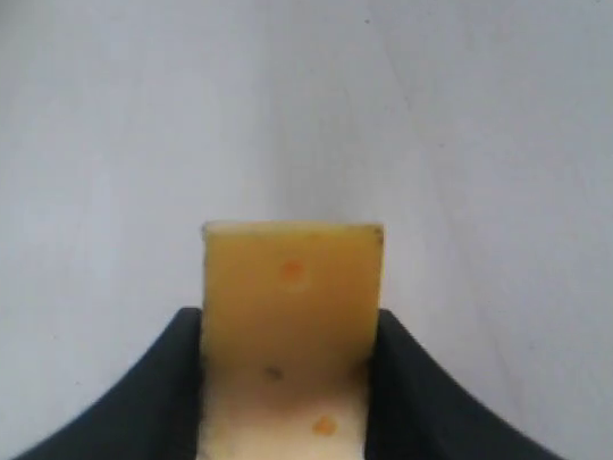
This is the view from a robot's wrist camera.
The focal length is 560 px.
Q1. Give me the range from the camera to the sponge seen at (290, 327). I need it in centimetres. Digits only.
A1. 10.0

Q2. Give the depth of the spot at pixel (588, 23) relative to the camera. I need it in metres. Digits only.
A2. 0.160

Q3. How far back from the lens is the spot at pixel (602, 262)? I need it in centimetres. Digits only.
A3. 13.9

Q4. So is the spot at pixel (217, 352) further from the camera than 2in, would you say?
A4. Yes.

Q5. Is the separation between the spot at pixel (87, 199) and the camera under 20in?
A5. Yes.

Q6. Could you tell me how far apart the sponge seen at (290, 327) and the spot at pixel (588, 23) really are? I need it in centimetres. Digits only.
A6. 12.7

